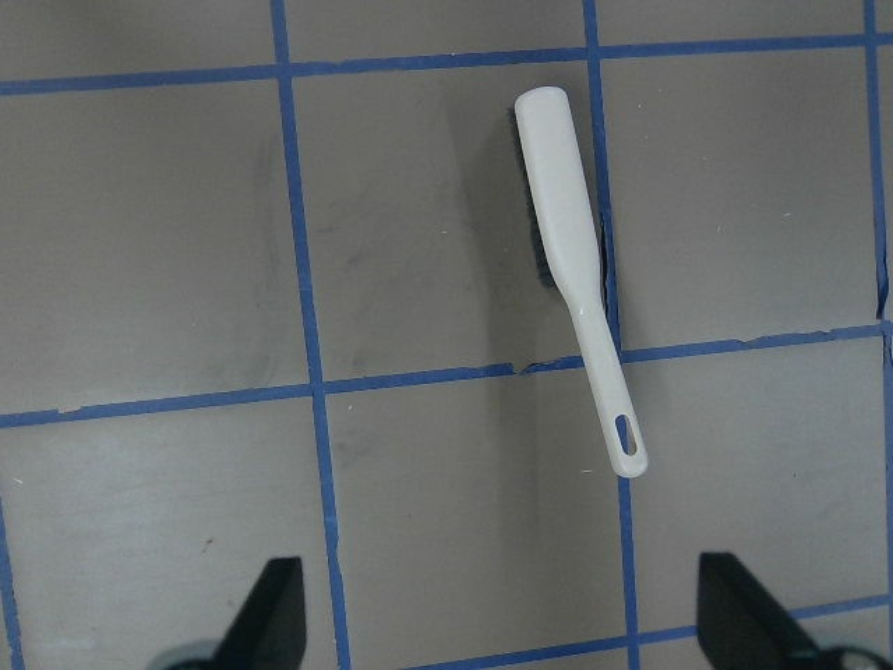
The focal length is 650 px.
<question>Which way should you move, and how far in each direction, so you point directly at the brush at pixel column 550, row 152? Answer in a sentence.</question>
<answer>To aim the arm at the brush, jog it 5.7cm to the right and 15.8cm up.</answer>
<question>How far is the brush beyond where the jaws currently end, along the gripper axis? Answer in a sentence.</question>
<answer>The forward offset of the brush from the gripper's fingertips along the gripper's pointing direction is 30.4cm.</answer>
